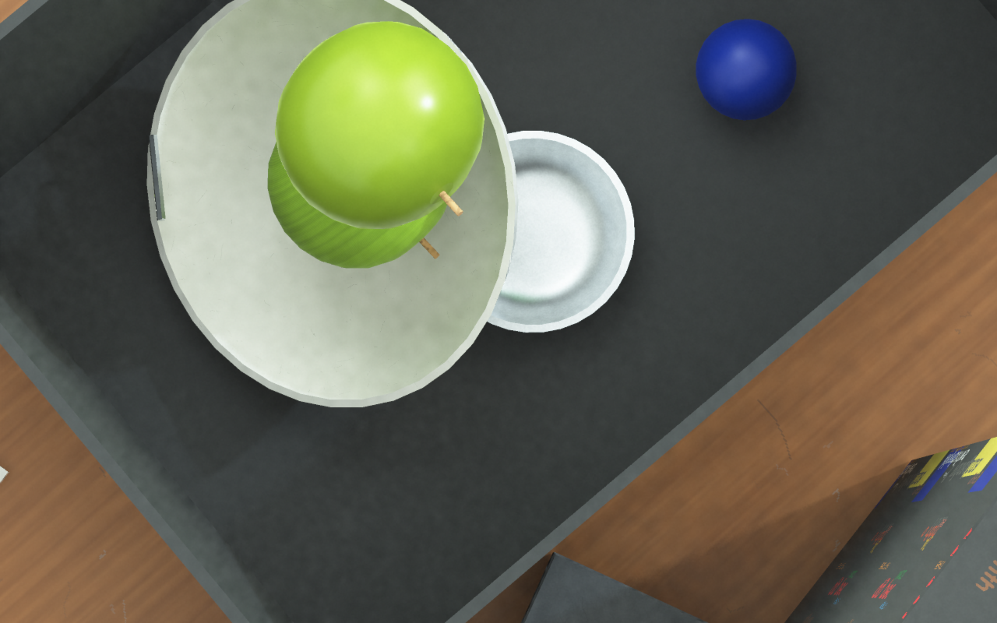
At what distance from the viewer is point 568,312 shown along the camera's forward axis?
3.682 feet

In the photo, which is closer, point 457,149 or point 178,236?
point 457,149

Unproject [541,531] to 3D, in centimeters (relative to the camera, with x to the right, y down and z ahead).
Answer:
(1.7, 8.7, 112.9)

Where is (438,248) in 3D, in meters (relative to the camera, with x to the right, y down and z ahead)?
(-0.023, -0.024, 1.109)

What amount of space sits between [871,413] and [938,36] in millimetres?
154

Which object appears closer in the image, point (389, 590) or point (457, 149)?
point (457, 149)

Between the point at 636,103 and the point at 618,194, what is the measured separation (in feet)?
0.150

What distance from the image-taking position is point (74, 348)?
1.136m

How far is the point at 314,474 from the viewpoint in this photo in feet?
3.711

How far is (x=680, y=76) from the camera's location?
45.10 inches

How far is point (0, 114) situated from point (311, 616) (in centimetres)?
23.3

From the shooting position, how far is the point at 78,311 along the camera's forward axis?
3.732 ft

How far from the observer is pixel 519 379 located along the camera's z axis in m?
1.134

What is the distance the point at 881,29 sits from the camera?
114.7 cm

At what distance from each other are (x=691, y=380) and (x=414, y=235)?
0.464 ft

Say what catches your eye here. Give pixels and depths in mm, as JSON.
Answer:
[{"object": "bowl", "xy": [258, 269], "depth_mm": 1135}, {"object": "ball", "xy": [746, 69], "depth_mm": 1106}]

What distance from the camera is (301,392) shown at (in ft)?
3.613
